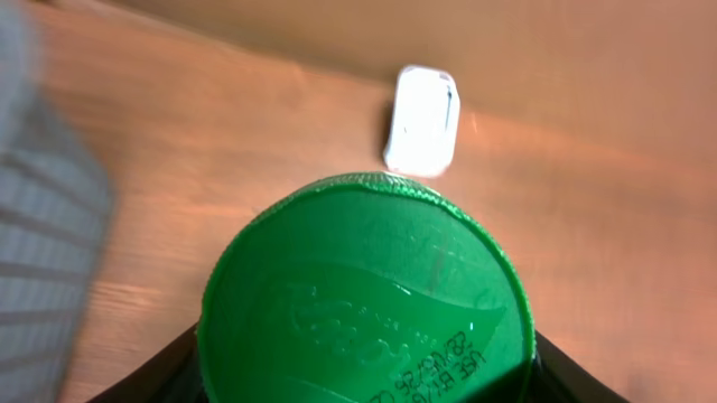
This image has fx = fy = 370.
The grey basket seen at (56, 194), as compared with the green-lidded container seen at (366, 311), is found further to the left in the image.
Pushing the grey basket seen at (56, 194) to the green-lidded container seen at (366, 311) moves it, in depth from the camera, closer
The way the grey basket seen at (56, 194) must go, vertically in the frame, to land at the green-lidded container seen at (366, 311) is down.
